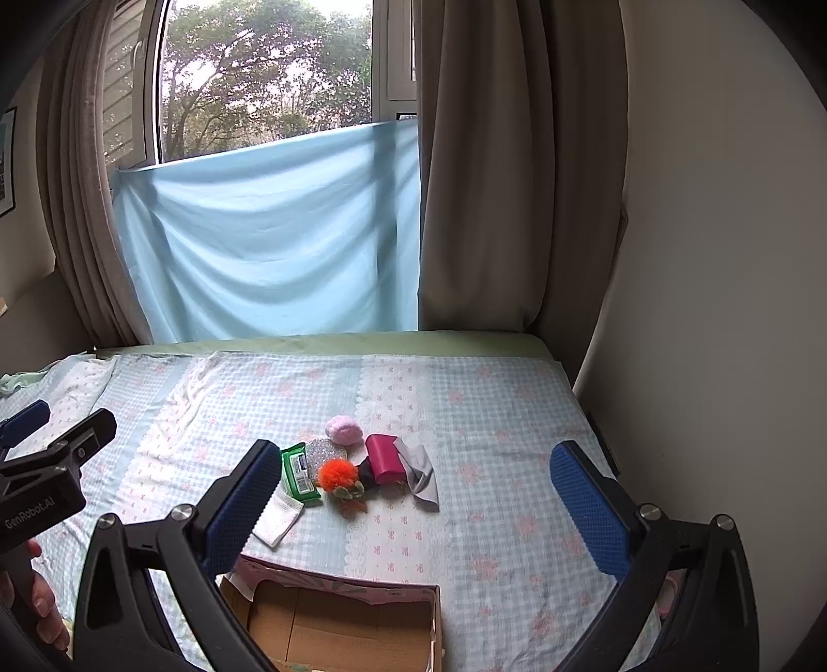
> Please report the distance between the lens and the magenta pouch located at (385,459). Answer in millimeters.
561 mm
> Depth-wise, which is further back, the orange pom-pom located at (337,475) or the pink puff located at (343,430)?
The pink puff
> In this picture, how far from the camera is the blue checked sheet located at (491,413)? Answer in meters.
0.701 m
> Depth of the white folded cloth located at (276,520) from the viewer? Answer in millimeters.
490 mm
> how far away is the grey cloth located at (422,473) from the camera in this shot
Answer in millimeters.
567 mm
